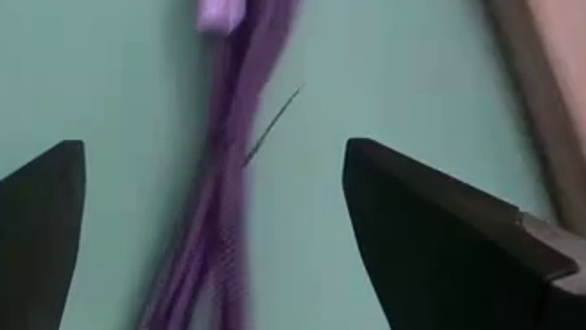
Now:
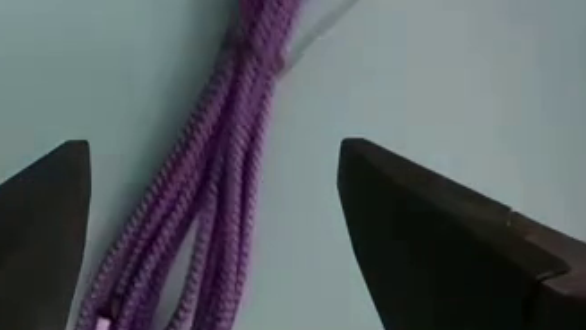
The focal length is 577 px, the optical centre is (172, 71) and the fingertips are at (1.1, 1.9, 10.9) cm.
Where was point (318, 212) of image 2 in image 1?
[300, 275]
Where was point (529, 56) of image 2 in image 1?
[433, 134]
